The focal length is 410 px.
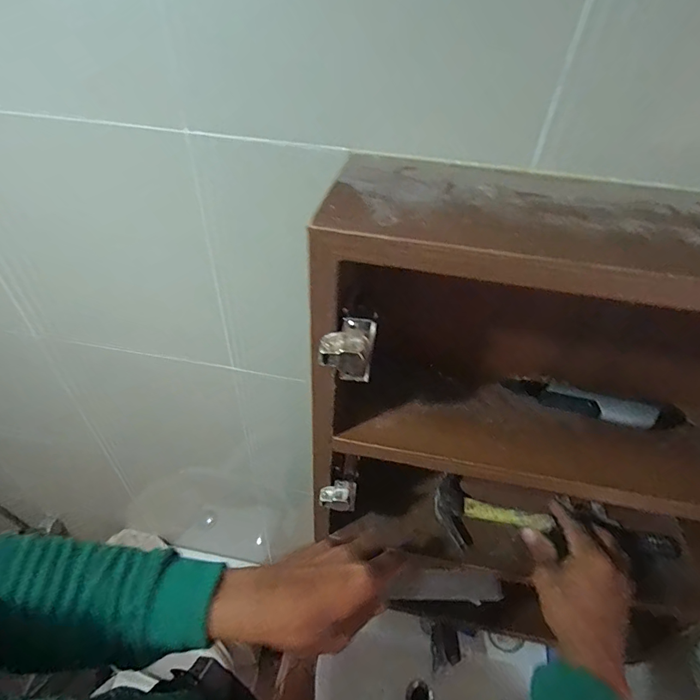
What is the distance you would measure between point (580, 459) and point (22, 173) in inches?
27.84

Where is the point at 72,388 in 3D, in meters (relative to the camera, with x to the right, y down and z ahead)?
(-0.659, 0.091, 0.984)

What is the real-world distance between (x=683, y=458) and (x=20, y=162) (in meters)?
0.778

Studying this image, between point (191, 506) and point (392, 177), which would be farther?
point (191, 506)

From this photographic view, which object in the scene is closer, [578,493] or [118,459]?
[578,493]

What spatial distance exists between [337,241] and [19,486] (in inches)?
47.26

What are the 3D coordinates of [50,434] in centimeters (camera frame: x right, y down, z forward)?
(-73.0, 20.6, 101.1)

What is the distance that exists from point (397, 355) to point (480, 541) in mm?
264

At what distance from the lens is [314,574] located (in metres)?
0.346

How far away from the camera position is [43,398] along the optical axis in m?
0.957

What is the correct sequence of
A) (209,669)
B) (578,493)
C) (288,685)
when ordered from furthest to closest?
(288,685), (209,669), (578,493)

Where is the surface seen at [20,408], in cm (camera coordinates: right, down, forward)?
(-75.4, 13.2, 94.9)

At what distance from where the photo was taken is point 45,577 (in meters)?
0.304

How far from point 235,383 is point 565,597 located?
102.5 centimetres

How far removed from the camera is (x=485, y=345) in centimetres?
53.0

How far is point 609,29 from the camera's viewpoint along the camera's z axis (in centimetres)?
52.7

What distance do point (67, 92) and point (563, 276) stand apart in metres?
0.455

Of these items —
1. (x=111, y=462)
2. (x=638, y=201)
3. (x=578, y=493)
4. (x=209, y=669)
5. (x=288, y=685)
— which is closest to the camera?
(x=638, y=201)

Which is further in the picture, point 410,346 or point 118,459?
point 118,459

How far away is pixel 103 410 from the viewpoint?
1.067 metres

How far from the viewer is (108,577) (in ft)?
1.045

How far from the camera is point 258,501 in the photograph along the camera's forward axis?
4.390ft

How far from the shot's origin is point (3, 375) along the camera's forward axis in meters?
0.892
